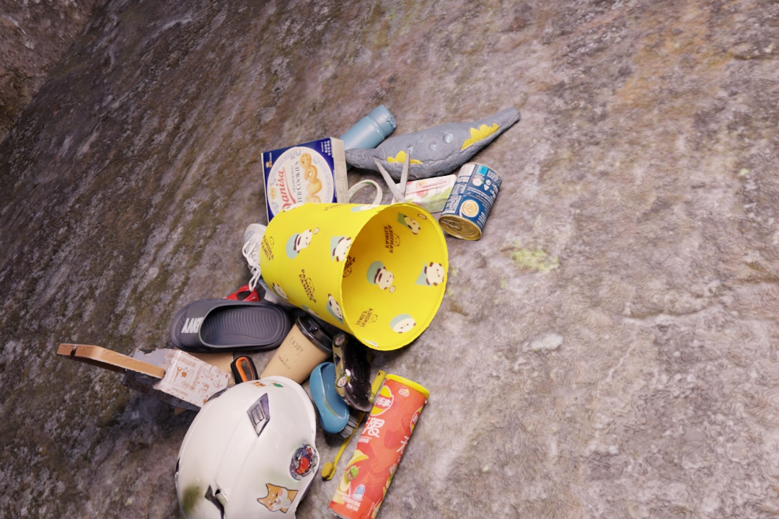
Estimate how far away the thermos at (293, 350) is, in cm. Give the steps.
Opposite edges: (304, 313), (262, 377)
True span across the view ~ 13.2 cm
Span in the image = sqrt((304 - 262)**2 + (377 - 313)**2) = 77 px
Focal length ~ 660 px
Depth = focal length * true span / span in the image = 660 * 13.2 / 77 = 113.1 cm
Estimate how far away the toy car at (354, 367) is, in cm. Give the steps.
Opposite edges: (349, 334), (354, 409)
True span across the view ~ 11.9 cm
Span in the image = sqrt((354 - 349)**2 + (409 - 334)**2) = 75 px
Depth = focal length * true span / span in the image = 660 * 11.9 / 75 = 104.7 cm
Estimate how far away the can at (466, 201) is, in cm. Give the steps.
Opposite edges: (484, 165), (455, 237)
True span across the view ~ 13.1 cm
Span in the image = sqrt((484 - 455)**2 + (237 - 165)**2) = 78 px
Depth = focal length * true span / span in the image = 660 * 13.1 / 78 = 110.8 cm
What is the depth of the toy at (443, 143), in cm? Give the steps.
Opposite edges: (346, 161), (520, 117)
True span across the view ~ 33.4 cm
Span in the image = sqrt((520 - 346)**2 + (161 - 117)**2) = 179 px
Depth = focal length * true span / span in the image = 660 * 33.4 / 179 = 123.2 cm
